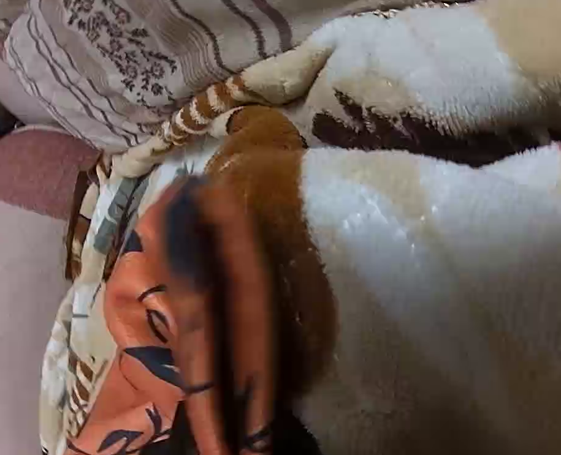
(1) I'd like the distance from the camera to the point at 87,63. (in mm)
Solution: 192
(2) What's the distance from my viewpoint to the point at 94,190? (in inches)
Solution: 13.2
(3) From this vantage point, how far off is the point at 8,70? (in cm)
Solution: 32.0
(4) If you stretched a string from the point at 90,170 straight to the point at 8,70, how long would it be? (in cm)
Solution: 17.2
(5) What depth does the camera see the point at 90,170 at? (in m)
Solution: 0.346
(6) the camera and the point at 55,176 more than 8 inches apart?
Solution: Yep.
